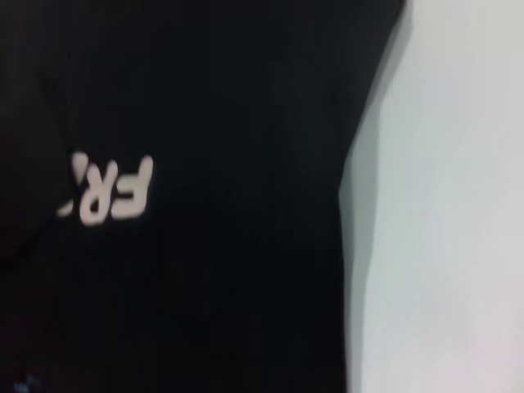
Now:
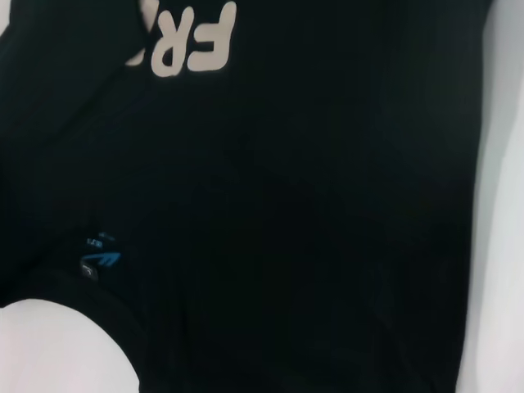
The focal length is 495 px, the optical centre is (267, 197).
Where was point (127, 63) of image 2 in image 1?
[57, 213]
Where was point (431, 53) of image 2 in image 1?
[306, 195]
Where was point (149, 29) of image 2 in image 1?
[79, 182]
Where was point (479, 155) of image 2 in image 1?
[350, 280]
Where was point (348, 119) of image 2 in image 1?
[246, 253]
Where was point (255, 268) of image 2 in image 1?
out of view
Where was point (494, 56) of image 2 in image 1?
[353, 196]
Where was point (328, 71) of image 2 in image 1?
[228, 212]
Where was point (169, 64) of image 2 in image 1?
[96, 212]
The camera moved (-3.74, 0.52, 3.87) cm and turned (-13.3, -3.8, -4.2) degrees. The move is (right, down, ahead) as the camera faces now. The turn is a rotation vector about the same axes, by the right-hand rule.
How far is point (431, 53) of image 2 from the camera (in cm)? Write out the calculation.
Same point in image 1: (306, 195)
Lens distortion: small
Without the rotation = (306, 195) rotated by (13.3, 3.8, 4.2) degrees = (345, 82)
Parallax in x = 345 - 431 = -86 px
Pixels from centre = 345 - 267 = 78 px
Depth = (focal length × move right - pixels from centre × move ahead) / parallax = (495 × (-3.74) - 78 × 3.87) / (-86) = (-1851.3 - 301.86) / (-86) = -2153.16 / (-86) = 25.0 cm
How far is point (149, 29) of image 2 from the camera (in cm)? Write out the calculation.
Same point in image 1: (79, 182)
Lens distortion: small
Without the rotation = (79, 182) rotated by (13.3, 3.8, 4.2) degrees = (115, 53)
Parallax in x = 115 - 149 = -34 px
Pixels from centre = 115 - 267 = -152 px
Depth = (focal length × move right - pixels from centre × move ahead) / parallax = (495 × (-3.74) - (-152) × 3.87) / (-34) = (-1851.3 - (-588.24)) / (-34) = -1263.06 / (-34) = 37.1 cm
